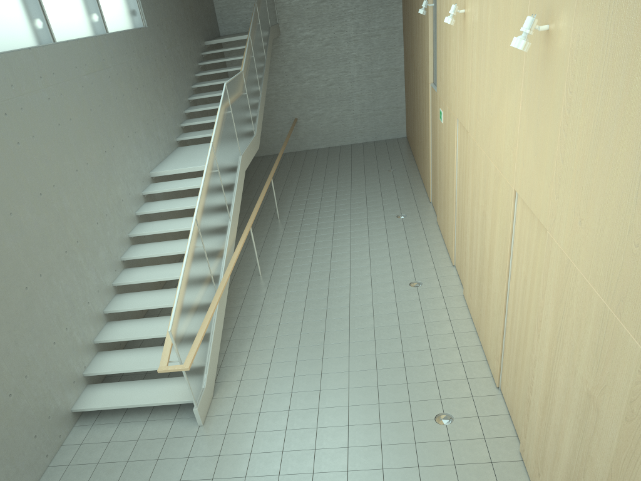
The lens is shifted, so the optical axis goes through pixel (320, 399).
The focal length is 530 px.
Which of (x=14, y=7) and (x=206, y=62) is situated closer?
(x=14, y=7)

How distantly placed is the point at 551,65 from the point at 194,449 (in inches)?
170

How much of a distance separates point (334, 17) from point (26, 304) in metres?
12.4

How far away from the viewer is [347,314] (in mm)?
7278

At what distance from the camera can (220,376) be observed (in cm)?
648

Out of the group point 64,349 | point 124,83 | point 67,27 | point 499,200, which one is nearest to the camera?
point 499,200

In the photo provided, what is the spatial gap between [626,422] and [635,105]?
1.43 m

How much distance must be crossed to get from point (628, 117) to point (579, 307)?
1.05 m

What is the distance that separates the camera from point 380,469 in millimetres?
4868

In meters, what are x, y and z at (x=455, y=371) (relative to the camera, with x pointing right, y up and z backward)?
(1.50, 0.31, -5.91)

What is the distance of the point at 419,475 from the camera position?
4.75m

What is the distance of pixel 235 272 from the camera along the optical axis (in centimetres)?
897

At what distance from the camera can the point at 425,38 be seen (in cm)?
927

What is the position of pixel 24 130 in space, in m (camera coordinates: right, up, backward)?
(-3.10, 2.82, -5.56)

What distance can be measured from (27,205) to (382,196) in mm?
7394

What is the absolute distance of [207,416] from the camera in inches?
230

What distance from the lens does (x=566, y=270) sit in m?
3.29

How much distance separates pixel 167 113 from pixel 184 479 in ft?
25.2

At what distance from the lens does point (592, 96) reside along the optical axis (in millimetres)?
2731

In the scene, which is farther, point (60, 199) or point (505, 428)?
point (60, 199)

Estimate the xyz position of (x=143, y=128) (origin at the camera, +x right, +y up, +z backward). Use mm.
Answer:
(-2855, 4384, -8586)

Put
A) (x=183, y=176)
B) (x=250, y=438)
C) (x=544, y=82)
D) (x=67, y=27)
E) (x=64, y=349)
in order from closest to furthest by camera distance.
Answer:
(x=544, y=82) → (x=250, y=438) → (x=64, y=349) → (x=67, y=27) → (x=183, y=176)

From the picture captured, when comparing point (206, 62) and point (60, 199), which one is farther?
point (206, 62)
